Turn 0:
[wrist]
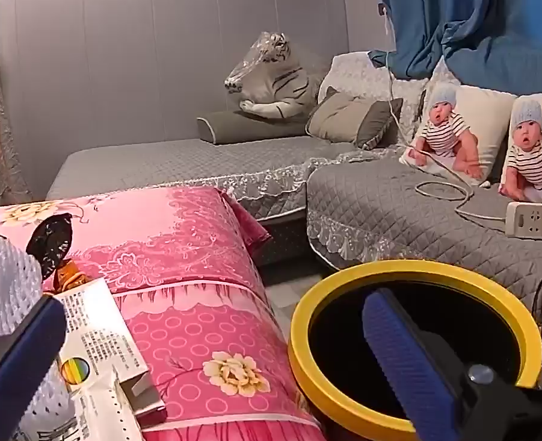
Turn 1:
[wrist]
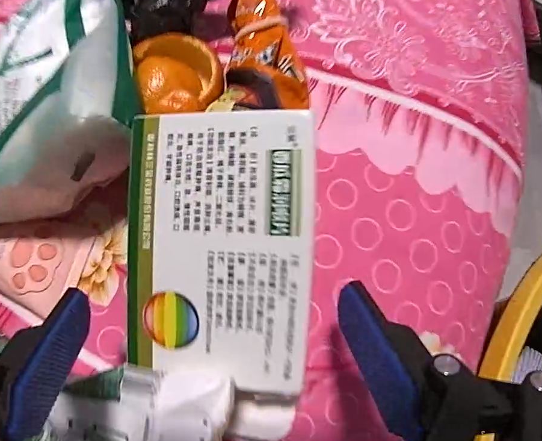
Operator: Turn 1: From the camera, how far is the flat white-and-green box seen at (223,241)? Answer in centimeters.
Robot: Approx. 12.1 centimetres.
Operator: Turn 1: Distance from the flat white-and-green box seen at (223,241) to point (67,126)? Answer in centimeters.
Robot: Approx. 7.5 centimetres.
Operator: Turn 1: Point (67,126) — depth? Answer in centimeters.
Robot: Approx. 12.2 centimetres.
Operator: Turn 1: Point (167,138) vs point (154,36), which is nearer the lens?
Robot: Point (167,138).
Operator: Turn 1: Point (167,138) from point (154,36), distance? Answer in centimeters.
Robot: Approx. 8.8 centimetres.
